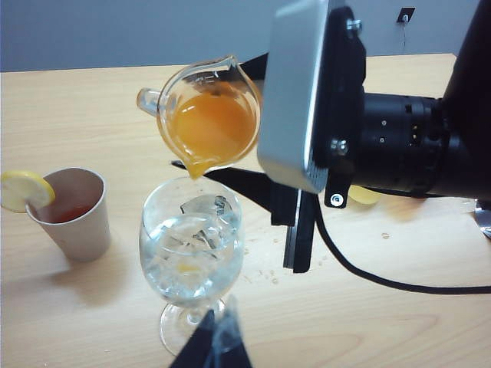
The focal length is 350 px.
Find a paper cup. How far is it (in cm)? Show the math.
Location: (74, 201)
Endpoints: (46, 176), (109, 244)
Span in the image = √((109 - 46)² + (244 - 176)²) = 93 px
True span ≈ 10.4 cm
Distance = focal length · true span / span in the image = 350 · 10.4 / 93 = 39.1 cm
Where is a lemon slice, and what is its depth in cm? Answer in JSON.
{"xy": [23, 187], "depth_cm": 33.7}
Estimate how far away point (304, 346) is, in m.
0.374
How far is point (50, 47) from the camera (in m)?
1.590
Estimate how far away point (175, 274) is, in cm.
23.5
